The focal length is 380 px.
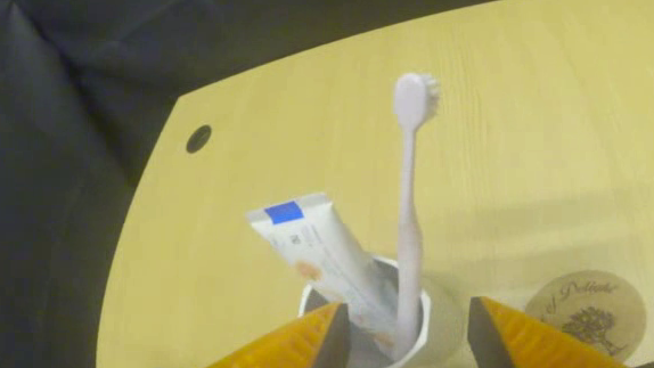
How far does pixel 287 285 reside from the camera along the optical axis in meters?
0.331

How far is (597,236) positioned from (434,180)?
144mm

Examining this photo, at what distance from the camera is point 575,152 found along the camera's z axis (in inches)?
9.96

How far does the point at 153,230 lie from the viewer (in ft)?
1.635

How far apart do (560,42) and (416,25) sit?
0.202 meters

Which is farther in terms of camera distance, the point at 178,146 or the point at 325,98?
the point at 178,146

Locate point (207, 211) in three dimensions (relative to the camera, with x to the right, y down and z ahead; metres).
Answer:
(-0.149, 0.038, 0.451)

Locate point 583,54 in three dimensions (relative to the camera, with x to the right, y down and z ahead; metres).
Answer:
(0.263, -0.157, 0.304)

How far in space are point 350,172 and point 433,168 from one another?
0.088 meters

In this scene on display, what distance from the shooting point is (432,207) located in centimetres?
29.2

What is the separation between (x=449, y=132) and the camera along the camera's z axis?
328mm

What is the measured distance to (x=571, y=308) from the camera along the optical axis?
0.190 m

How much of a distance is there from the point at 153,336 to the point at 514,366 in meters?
0.429

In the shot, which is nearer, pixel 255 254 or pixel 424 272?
pixel 424 272

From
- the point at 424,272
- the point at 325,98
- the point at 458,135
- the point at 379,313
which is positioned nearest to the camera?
the point at 379,313

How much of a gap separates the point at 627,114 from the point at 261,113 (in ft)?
1.455

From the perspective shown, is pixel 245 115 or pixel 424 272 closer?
pixel 424 272

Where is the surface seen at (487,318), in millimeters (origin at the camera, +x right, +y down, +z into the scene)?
(57, 57, 121)

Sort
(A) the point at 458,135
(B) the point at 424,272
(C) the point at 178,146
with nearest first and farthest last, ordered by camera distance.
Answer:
(B) the point at 424,272 < (A) the point at 458,135 < (C) the point at 178,146

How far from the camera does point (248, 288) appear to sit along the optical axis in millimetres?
349

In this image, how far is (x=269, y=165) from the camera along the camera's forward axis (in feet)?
1.432

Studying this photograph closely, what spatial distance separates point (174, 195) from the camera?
0.515m

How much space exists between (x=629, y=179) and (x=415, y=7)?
1.275 ft
